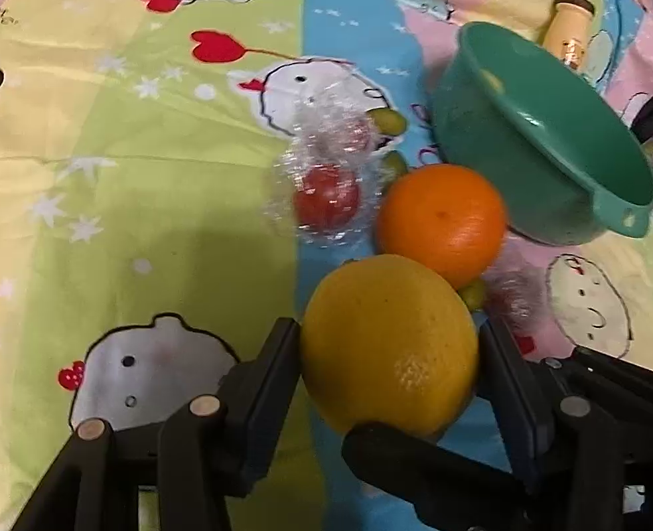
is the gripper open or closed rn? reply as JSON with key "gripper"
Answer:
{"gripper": "open"}
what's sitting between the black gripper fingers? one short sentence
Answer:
A large yellow fruit is between the gripper fingers.
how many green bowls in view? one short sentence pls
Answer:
There is one green bowl.
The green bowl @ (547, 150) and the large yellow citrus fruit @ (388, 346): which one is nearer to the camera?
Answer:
the large yellow citrus fruit
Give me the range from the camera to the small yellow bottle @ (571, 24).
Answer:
about 42.5cm
